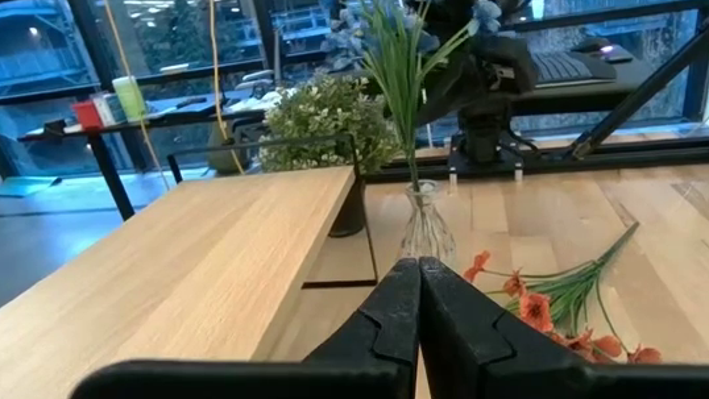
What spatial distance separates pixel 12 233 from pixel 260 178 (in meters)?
3.492

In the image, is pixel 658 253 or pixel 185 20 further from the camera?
pixel 185 20

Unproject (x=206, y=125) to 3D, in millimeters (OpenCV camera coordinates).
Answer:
(-784, -391, 2314)

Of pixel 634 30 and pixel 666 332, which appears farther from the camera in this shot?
pixel 634 30

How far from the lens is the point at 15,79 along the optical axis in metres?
3.497

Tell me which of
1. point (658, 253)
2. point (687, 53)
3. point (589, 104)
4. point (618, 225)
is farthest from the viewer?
point (589, 104)

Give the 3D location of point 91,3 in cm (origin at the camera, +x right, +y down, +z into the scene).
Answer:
(-188.7, -141.2, 316.5)

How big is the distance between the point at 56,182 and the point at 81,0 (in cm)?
155.8

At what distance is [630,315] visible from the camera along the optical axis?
0.381 m

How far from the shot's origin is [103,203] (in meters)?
3.330

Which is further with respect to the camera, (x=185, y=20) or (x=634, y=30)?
(x=185, y=20)

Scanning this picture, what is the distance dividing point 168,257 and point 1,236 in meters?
3.576

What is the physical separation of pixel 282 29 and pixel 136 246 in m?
2.910

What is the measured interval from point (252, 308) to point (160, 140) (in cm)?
245.6

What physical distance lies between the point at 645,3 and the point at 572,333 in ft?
9.612

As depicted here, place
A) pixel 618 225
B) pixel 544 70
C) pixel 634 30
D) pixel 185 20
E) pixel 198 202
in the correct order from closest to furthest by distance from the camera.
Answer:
pixel 198 202
pixel 618 225
pixel 544 70
pixel 634 30
pixel 185 20

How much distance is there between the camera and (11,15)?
10.862 ft

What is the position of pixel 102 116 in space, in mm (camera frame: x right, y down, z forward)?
(-1199, -395, 2090)

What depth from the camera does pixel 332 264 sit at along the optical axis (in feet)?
1.821

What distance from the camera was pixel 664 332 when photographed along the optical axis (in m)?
0.356

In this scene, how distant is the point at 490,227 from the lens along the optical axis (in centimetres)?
57.4

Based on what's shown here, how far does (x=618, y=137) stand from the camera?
0.723 m

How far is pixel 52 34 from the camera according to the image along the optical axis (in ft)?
10.854
